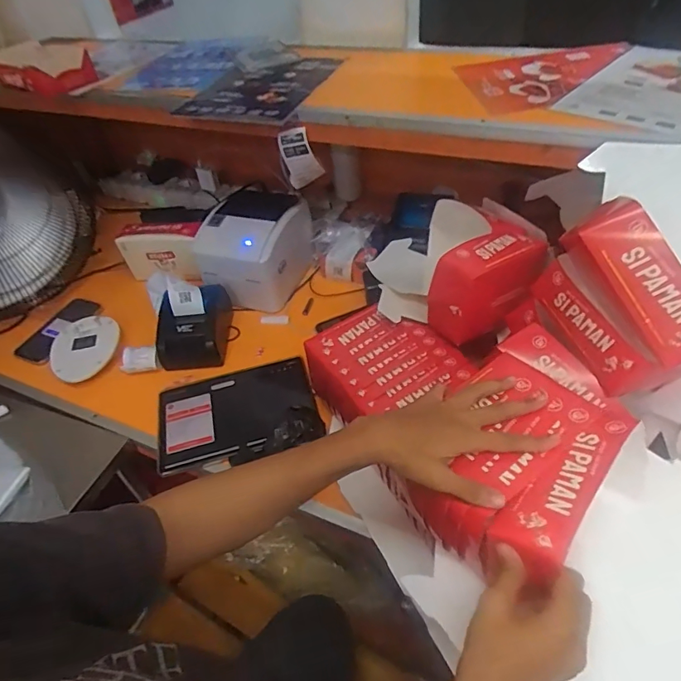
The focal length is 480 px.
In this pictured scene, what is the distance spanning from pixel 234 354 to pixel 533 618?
64.4 cm

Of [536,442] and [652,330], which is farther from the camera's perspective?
[652,330]

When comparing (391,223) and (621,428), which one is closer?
(621,428)

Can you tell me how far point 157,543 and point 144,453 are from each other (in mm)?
415

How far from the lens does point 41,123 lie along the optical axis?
1.153 meters

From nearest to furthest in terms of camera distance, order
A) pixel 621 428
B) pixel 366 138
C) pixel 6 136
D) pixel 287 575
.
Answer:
pixel 621 428
pixel 366 138
pixel 287 575
pixel 6 136

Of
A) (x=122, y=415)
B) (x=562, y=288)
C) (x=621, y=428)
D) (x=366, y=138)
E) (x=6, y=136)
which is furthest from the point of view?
(x=6, y=136)

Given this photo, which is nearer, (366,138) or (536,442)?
(536,442)

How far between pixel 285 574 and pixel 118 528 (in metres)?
0.696

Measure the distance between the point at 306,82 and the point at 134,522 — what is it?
2.524ft

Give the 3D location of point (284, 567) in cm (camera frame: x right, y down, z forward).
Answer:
(-11.6, 47.1, 99.4)

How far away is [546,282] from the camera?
605 millimetres

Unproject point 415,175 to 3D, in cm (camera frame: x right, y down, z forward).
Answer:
(17.5, -38.5, 111.5)

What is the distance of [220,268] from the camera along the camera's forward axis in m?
0.911

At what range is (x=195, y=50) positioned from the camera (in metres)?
1.060

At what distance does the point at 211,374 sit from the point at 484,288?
0.486 metres

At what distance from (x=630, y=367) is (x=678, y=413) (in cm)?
12.1

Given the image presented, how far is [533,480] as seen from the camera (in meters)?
0.415

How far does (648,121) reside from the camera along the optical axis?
600mm

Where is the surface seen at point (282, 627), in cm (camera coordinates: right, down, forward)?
(-9.2, 45.7, 76.2)

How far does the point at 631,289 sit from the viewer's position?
489 mm

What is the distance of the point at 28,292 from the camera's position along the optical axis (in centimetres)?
102.6

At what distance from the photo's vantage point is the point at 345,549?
0.972 metres
